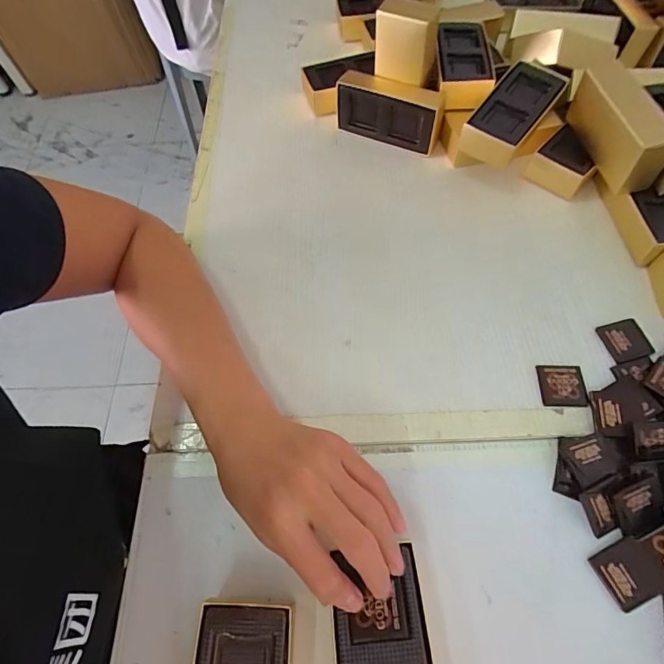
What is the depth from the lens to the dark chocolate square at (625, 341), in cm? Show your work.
Edges: (595, 328), (654, 351)
Actual size across the line of sight ~ 5.2 cm
Size in the image = sqrt((654 - 595)**2 + (351 - 328)**2) = 63 px
Focal length ~ 420 px
Distance = focal length * actual size / size in the image = 420 * 5.2 / 63 = 34.7 cm
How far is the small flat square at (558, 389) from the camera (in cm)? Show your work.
Edges: (538, 386), (585, 386)
Actual size across the line of sight ~ 3.7 cm
Size in the image = 585 - 538 = 47 px
Distance = focal length * actual size / size in the image = 420 * 3.7 / 47 = 33.1 cm
